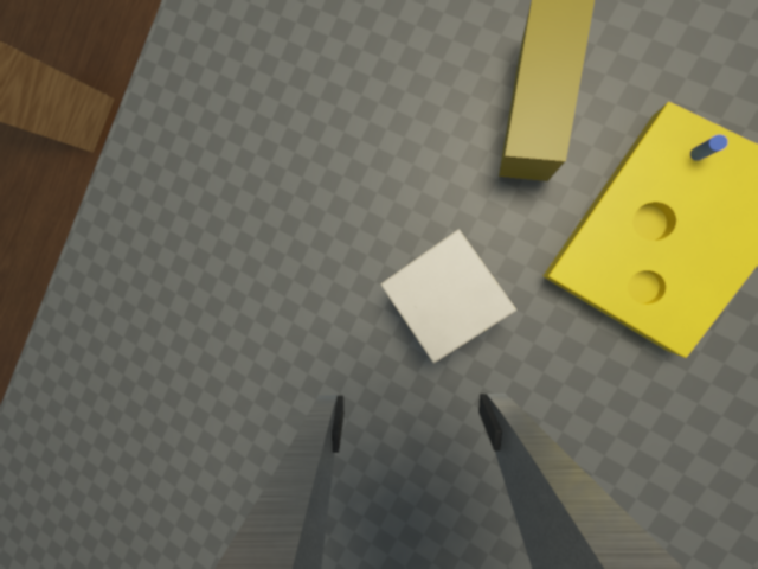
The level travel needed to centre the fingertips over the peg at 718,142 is 17 cm.
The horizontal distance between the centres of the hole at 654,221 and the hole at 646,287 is 3 cm.
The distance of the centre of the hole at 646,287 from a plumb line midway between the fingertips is 12 cm.
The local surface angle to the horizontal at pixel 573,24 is 0°.
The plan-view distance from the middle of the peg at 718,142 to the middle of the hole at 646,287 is 7 cm.
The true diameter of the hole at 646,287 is 2 cm.
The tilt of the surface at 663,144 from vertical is 90°.
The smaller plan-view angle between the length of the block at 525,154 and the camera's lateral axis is 81°.
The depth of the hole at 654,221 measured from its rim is 1 cm.
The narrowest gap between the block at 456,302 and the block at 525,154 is 4 cm.
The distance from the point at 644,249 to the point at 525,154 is 8 cm.
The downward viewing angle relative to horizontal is 78°.
